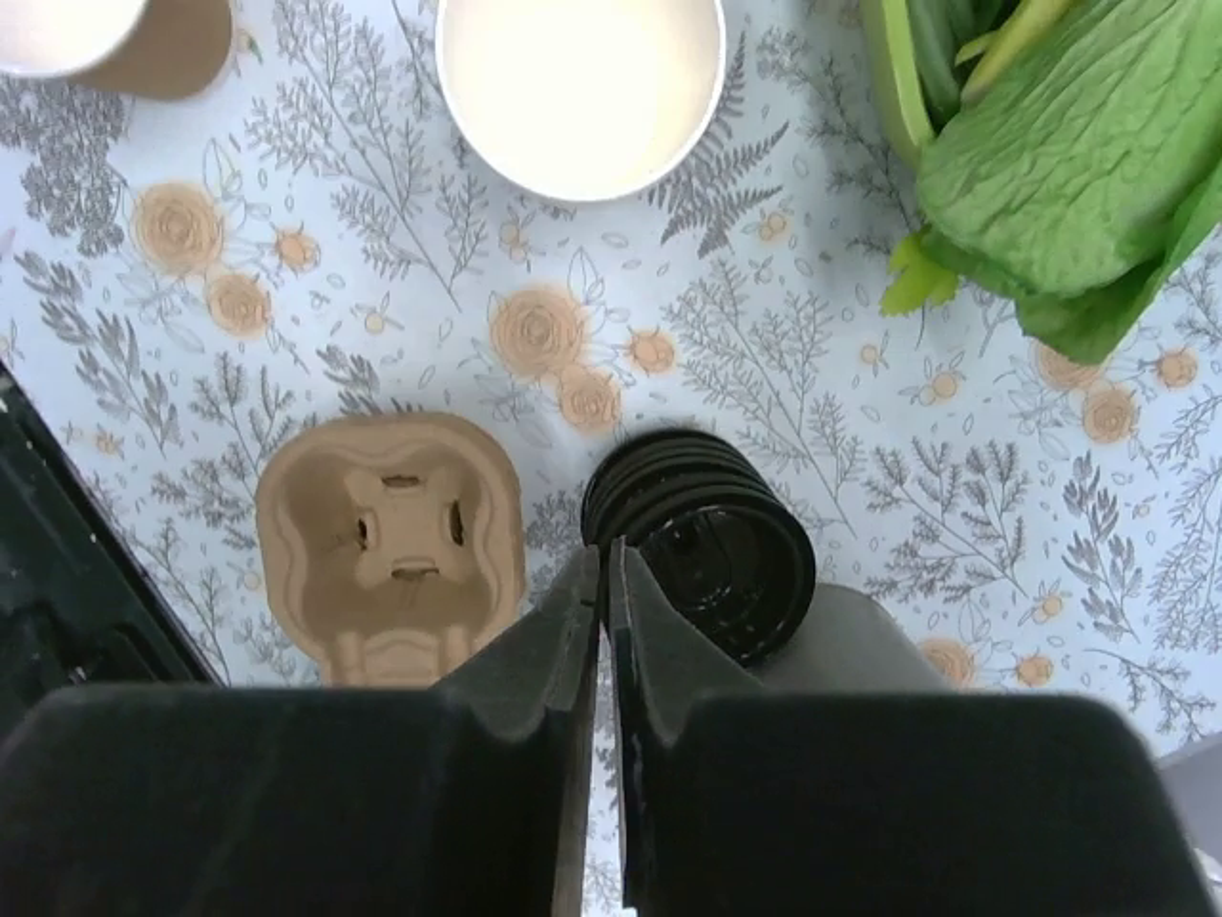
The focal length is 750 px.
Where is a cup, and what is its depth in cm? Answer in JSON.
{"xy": [583, 100], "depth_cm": 30.3}
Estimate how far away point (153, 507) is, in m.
0.373
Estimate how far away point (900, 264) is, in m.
0.276
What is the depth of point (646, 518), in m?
0.285
